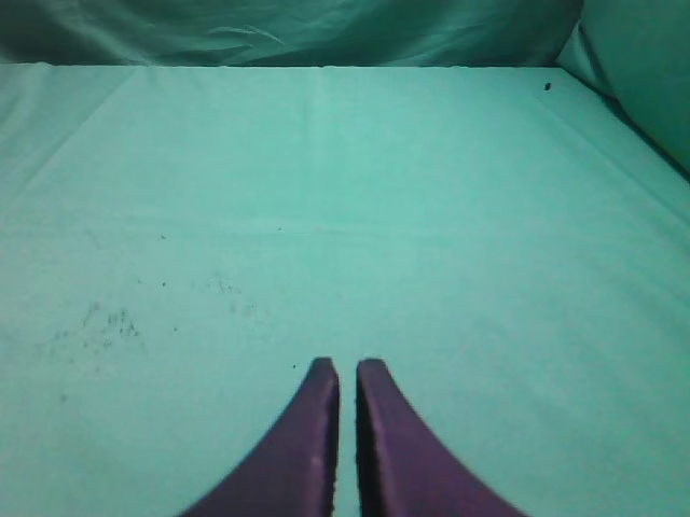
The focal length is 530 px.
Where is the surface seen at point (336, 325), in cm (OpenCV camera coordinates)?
(-0.7, 5.3, 32.6)

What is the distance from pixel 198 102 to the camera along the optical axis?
1.889 ft

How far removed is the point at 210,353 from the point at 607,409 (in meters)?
0.219

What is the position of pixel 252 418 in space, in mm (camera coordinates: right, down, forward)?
(-49, 94, 277)

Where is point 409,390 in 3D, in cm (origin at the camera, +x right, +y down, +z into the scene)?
(3.3, 8.2, 28.9)

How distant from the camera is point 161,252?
38.3 cm

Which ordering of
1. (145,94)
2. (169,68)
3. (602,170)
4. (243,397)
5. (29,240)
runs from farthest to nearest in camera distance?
(169,68)
(145,94)
(602,170)
(29,240)
(243,397)

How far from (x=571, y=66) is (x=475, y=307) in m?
0.402

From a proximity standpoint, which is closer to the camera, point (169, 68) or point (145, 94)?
point (145, 94)

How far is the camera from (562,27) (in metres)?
0.621

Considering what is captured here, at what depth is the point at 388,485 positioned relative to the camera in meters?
0.070

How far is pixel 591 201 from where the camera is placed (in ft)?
1.378

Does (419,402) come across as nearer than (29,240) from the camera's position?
Yes

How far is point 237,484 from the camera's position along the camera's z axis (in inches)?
2.75

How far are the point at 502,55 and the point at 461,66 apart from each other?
4.9 centimetres

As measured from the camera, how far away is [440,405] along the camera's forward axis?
281 millimetres

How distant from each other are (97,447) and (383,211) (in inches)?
9.79

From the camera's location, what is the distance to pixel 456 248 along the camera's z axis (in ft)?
1.247

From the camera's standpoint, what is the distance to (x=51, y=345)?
1.042 ft

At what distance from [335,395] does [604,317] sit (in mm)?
279

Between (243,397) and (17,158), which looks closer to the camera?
(243,397)

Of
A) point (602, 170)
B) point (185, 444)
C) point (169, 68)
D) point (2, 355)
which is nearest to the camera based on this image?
point (185, 444)

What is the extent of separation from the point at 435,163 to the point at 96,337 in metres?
0.302
